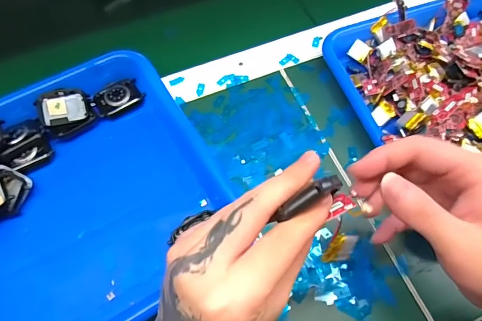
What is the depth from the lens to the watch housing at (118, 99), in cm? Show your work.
Edge pixels: (95, 108), (139, 89)
True span across the line of sight: about 4.8 cm
Span in pixels = sqrt((139 - 95)^2 + (108 - 89)^2) = 48 px
Focal length: about 380 px
Depth = focal length * true span / span in pixels = 380 * 4.8 / 48 = 38.0 cm
